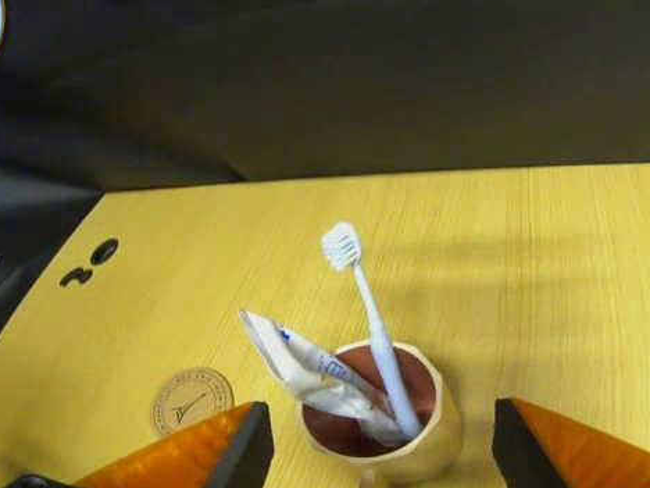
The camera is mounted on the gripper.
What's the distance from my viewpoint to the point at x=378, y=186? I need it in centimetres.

46.8 centimetres

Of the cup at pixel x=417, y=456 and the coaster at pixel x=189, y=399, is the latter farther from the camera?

yes

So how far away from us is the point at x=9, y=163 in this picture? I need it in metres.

0.557 metres

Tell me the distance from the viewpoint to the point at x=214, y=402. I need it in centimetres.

35.1 centimetres

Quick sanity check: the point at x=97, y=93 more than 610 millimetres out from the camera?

no

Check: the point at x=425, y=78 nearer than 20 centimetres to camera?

no

